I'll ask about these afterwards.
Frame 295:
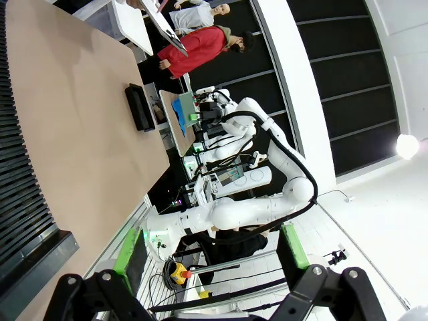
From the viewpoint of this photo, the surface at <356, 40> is 419 cm away.
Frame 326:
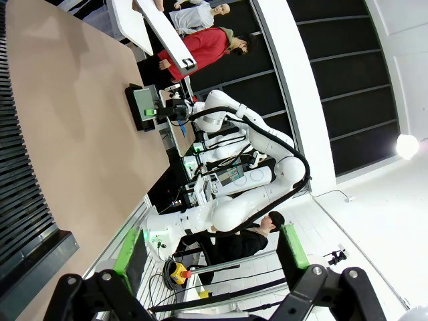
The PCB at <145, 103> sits 94 cm from the camera.
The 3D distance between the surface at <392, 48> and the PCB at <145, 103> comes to 568 cm.
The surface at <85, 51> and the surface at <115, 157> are 32 cm apart.
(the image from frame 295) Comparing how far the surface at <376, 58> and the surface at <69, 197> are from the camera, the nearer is the surface at <69, 197>.
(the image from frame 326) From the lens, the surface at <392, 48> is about 390 cm away.
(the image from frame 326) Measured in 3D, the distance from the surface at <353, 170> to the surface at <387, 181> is 89 cm.
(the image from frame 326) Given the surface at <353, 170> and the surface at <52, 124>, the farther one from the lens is the surface at <353, 170>.
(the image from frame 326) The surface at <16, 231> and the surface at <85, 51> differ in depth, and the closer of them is the surface at <16, 231>.
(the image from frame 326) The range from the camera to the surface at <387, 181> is 418 cm.
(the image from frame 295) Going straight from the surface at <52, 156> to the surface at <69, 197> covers 8 cm.
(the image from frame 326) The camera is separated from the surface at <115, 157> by 63 cm.
